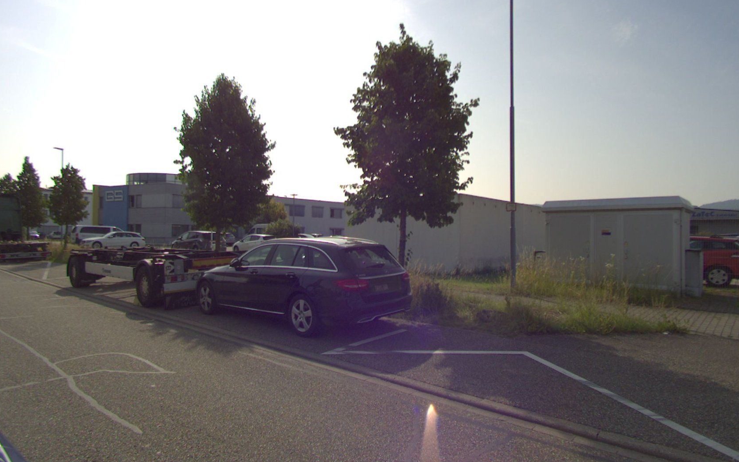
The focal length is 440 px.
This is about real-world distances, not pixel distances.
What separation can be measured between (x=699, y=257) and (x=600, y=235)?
6.56ft

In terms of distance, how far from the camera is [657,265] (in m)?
10.4

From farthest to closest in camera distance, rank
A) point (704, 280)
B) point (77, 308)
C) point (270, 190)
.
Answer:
point (270, 190) → point (704, 280) → point (77, 308)

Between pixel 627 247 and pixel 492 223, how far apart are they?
794cm

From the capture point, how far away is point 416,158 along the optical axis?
8.43 meters

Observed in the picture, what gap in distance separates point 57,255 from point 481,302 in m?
24.4

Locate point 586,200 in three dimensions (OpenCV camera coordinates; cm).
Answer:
(542, -76, 1129)

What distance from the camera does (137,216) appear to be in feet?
163

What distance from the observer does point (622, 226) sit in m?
10.8

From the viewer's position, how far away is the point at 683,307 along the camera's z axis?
8975 millimetres

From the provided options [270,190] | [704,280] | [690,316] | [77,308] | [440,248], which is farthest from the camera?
[440,248]

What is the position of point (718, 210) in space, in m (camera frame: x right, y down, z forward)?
(9.00, -0.53, 11.83)

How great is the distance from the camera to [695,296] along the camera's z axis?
34.0 ft

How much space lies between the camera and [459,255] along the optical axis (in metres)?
16.6

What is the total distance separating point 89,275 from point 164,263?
199 inches

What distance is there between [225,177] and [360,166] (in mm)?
5442

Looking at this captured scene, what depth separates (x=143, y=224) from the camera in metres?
49.4

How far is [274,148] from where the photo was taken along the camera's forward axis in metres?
13.4

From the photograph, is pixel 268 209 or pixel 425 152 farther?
pixel 268 209

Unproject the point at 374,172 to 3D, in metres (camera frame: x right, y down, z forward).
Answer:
(0.09, -1.22, 9.47)

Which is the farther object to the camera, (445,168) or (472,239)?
(472,239)

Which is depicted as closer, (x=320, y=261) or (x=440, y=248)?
(x=320, y=261)

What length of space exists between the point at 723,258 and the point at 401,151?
10.7m
